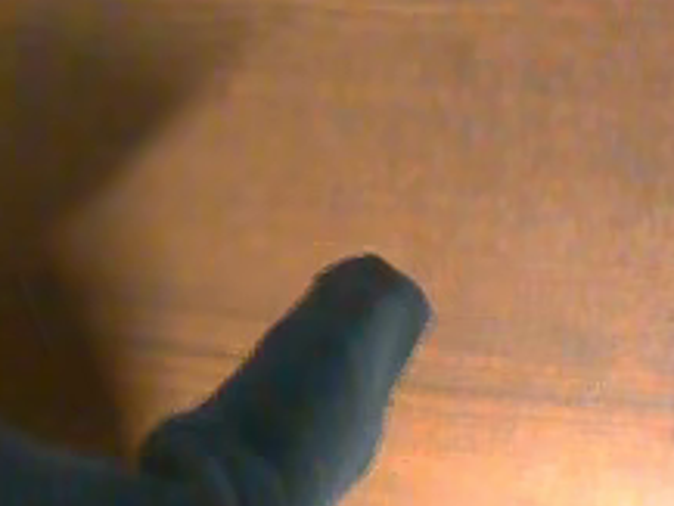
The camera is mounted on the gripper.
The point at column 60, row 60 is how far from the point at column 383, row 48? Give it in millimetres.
149mm

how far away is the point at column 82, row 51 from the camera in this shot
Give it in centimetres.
45.6cm

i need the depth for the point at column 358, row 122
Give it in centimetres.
45.2cm

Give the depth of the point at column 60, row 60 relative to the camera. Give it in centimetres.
45.6cm

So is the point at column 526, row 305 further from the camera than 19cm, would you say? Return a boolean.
true

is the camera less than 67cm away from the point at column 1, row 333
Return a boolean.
true

